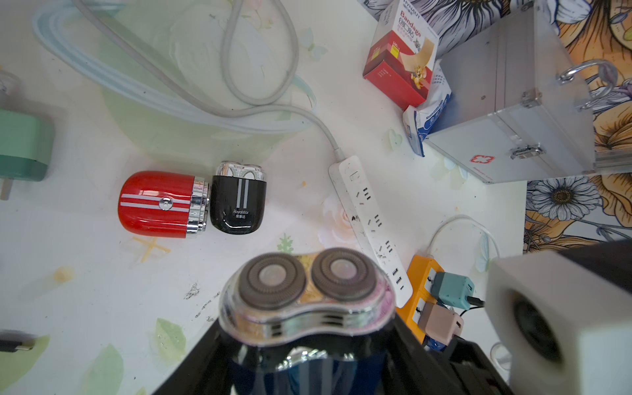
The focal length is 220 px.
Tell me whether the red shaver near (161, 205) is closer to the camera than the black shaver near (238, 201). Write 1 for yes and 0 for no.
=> 1
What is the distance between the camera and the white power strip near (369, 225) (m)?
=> Approximately 0.313 m
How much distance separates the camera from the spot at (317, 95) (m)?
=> Approximately 0.320 m
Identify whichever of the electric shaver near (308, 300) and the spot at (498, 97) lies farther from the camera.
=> The spot at (498, 97)
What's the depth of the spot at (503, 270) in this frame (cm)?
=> Approximately 7.5 cm
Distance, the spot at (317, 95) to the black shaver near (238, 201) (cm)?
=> Approximately 18.8 cm
